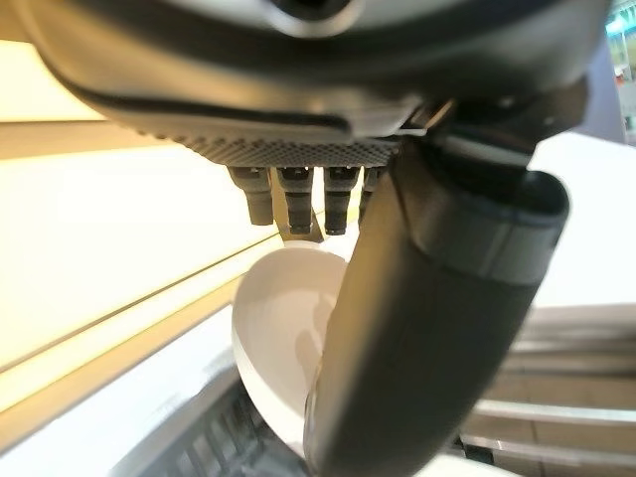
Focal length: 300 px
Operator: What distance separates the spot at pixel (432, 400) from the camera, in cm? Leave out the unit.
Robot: 7.2
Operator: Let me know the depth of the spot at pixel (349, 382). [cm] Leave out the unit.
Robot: 7.4
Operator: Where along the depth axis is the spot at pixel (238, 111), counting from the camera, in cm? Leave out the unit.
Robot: 5.3
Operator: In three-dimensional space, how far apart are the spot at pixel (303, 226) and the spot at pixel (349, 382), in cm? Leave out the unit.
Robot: 10.0
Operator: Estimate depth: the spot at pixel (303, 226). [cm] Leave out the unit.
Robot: 16.1
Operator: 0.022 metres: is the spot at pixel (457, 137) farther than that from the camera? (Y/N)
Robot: Y
